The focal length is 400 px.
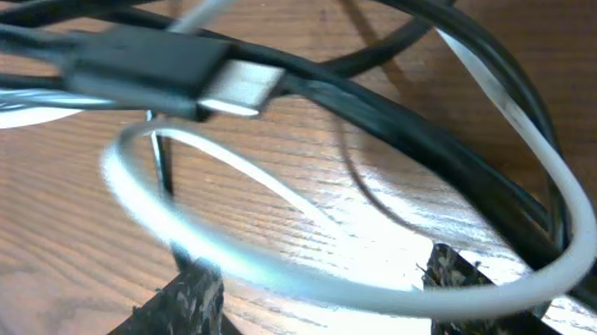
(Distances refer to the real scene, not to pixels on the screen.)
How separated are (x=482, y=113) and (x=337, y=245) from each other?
7.0 cm

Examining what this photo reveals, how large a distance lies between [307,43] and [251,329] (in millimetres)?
123

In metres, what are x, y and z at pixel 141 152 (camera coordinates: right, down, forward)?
(-0.076, -0.008, 0.195)

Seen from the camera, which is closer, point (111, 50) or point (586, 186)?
point (111, 50)

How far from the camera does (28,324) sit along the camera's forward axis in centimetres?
27.2

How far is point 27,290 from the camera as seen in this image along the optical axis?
26.6 cm

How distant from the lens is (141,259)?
207mm

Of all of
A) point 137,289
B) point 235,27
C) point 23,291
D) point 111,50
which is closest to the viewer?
point 111,50

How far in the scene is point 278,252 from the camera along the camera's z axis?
164 millimetres

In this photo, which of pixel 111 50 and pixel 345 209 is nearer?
pixel 111 50

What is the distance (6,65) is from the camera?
0.789 ft

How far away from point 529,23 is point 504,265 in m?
0.07

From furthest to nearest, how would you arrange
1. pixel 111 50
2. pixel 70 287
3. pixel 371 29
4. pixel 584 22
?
pixel 70 287
pixel 371 29
pixel 584 22
pixel 111 50

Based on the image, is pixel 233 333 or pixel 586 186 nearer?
pixel 586 186

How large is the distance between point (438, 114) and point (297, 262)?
0.260 ft

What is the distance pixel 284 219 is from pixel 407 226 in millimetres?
49

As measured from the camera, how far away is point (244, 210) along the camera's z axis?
170 mm

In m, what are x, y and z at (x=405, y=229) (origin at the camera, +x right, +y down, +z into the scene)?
(0.037, 0.021, 0.136)

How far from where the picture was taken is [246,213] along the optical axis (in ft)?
0.56

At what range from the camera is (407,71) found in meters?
0.13

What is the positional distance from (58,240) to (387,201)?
0.20 m

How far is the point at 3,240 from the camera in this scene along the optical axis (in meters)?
0.27

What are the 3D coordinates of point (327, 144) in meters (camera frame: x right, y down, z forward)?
(0.011, -0.008, 0.146)
